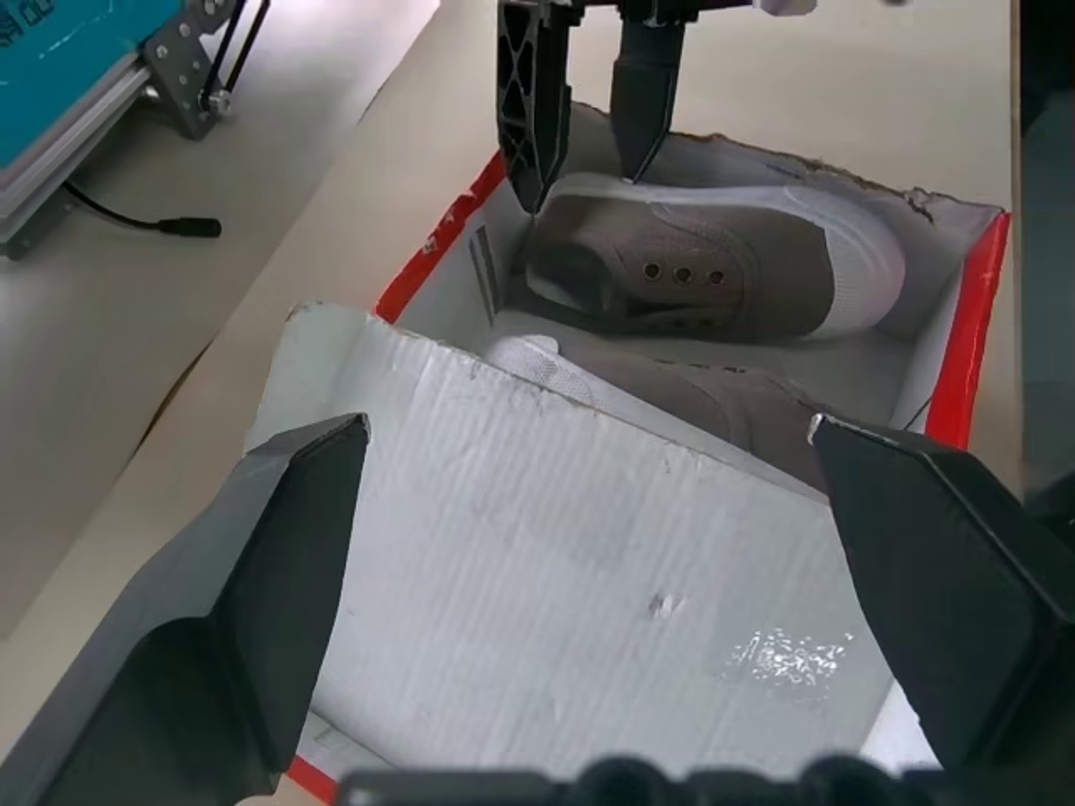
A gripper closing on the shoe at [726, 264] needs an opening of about 6.4 centimetres.
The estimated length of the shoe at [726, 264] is 15.7 centimetres.
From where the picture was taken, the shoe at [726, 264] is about 26.4 centimetres away.
